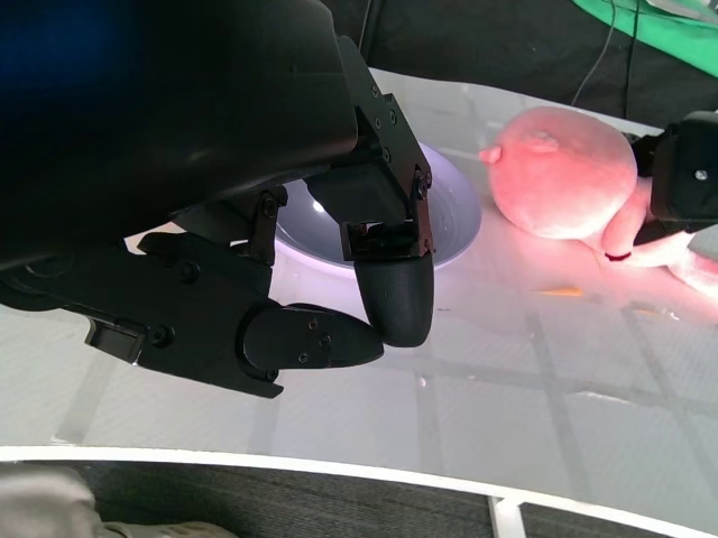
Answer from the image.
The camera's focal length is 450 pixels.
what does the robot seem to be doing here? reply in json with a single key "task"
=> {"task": "handling a pink stuffed toy on a table"}
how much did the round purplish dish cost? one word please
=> unknown
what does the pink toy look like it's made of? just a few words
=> soft plush fabric
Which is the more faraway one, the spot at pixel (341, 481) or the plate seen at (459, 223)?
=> spot at pixel (341, 481)
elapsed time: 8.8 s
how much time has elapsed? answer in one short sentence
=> 8.8 s have elapsed.
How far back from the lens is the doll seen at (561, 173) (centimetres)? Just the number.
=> 32
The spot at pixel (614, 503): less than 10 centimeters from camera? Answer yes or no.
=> no
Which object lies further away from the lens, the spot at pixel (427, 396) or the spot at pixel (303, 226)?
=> spot at pixel (303, 226)
